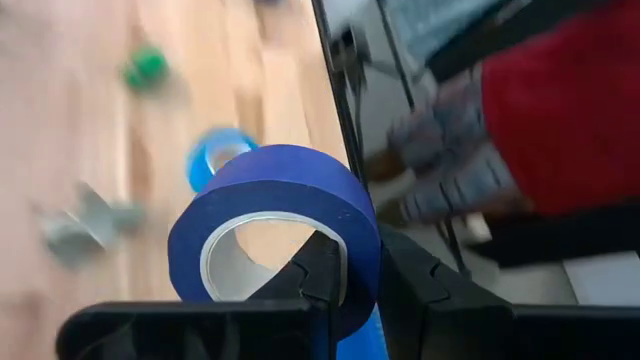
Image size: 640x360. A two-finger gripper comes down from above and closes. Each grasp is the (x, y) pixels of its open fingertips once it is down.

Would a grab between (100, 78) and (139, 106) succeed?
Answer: No

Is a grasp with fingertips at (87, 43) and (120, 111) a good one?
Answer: No

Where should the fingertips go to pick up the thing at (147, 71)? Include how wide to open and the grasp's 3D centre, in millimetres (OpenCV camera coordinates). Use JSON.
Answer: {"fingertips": [[126, 55], [165, 87]], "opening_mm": 38, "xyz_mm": [-150, -95, 273]}

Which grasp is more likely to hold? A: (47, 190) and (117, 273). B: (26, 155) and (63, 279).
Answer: A

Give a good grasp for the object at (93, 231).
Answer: [[55, 209], [143, 224]]

